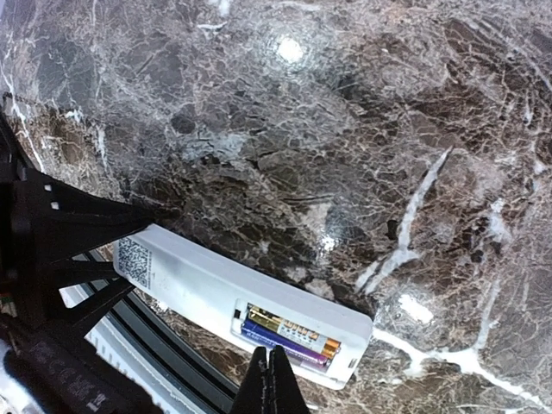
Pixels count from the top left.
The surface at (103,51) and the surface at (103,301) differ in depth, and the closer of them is the surface at (103,301).
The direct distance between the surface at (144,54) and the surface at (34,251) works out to 0.126 m.
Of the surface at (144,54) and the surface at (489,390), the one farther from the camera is the surface at (144,54).
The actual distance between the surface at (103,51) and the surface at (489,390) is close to 0.316 m.
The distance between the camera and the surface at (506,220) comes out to 0.093 m.
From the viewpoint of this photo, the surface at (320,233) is 0.128 m away.
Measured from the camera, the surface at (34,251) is 0.090 m away.
